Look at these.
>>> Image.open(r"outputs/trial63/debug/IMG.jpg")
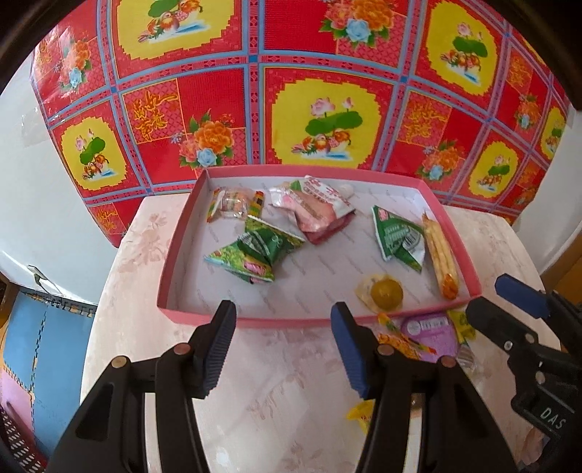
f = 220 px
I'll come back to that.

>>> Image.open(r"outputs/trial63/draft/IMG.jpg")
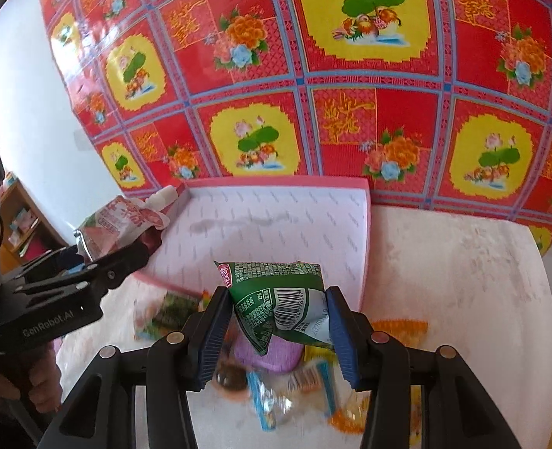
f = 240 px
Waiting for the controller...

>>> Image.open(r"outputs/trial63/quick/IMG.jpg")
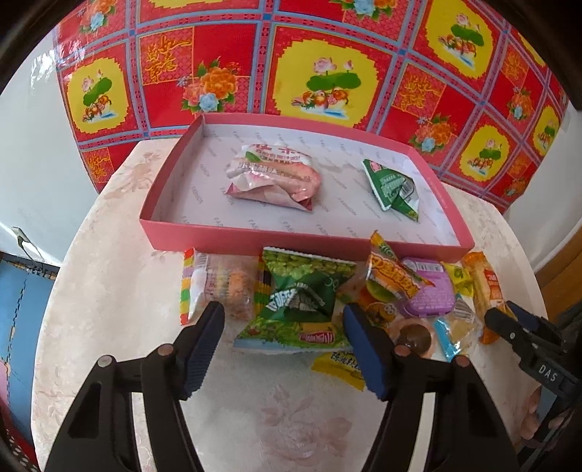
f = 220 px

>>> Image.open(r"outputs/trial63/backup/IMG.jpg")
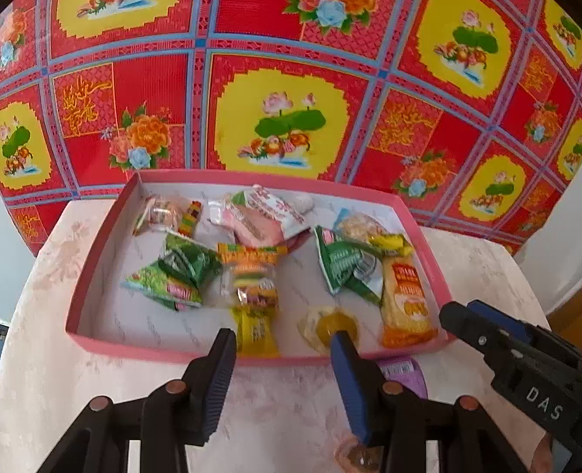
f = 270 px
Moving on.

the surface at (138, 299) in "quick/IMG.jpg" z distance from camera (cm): 11.9
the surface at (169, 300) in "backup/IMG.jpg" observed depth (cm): 14.8
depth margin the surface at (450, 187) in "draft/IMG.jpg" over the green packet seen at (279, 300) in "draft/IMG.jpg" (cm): 12.6
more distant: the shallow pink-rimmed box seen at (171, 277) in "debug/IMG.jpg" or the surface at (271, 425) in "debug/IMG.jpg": shallow pink-rimmed box seen at (171, 277) in "debug/IMG.jpg"
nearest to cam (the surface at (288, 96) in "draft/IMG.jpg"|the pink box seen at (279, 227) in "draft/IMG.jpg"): surface at (288, 96) in "draft/IMG.jpg"
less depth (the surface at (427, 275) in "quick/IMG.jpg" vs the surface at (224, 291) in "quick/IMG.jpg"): surface at (224, 291) in "quick/IMG.jpg"
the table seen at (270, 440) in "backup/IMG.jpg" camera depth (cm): 12.0
